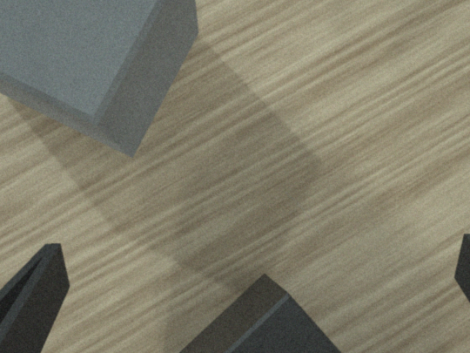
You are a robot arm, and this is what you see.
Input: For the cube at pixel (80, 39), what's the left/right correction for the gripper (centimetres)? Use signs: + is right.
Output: -4.1
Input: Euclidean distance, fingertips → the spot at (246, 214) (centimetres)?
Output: 6.0
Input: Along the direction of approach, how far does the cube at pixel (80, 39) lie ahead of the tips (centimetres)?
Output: 3.6
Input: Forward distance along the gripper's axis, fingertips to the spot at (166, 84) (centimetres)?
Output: 7.1
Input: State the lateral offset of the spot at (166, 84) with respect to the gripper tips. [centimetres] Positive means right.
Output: -2.7
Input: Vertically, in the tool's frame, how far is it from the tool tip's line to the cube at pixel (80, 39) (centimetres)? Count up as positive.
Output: 3.7
